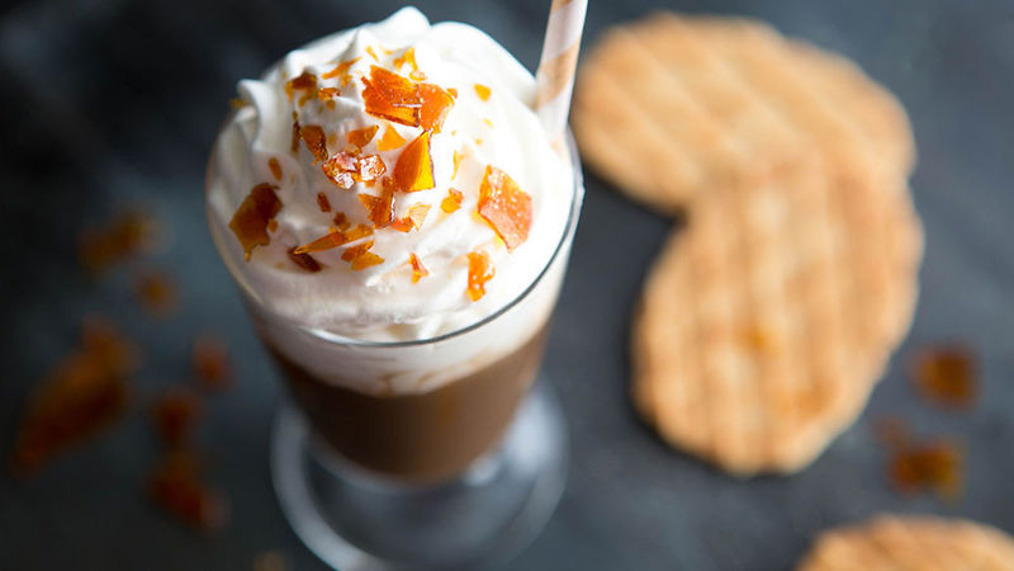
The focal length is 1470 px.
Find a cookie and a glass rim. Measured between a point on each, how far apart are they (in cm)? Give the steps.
Cookie: at (724, 109), depth ≈ 41.6 cm
Glass rim: at (484, 320), depth ≈ 27.1 cm
Offset across the image ≈ 8.7 cm
Depth offset = 41.6 - 27.1 = 14.5 cm
Total distance = sqrt(offset across the image^2 + depth offset^2) = sqrt(8.7^2 + 14.5^2) = 16.9 cm
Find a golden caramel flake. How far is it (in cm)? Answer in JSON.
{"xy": [76, 399], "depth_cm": 38.7}
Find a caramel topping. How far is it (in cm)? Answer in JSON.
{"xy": [505, 207], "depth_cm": 26.7}
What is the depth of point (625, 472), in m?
0.38
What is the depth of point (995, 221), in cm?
40.2
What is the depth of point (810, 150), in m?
0.41
